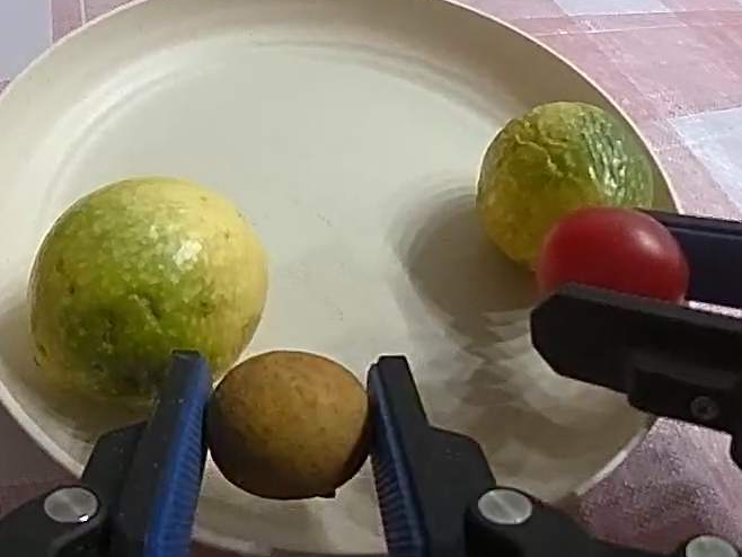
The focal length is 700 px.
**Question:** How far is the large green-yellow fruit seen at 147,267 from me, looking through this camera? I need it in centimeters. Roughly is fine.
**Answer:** Roughly 13 cm from the viewpoint.

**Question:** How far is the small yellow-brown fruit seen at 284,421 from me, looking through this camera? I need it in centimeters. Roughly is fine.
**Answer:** Roughly 10 cm from the viewpoint.

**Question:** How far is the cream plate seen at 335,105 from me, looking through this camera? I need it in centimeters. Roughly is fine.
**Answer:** Roughly 22 cm from the viewpoint.

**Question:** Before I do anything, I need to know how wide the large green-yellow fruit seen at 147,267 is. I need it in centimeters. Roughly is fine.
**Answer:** I'd estimate 5 cm.

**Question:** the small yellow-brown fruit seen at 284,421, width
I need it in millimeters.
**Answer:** Around 26 mm, I'd say.

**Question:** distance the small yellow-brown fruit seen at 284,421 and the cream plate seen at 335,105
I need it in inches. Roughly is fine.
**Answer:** They're about 5 in apart.

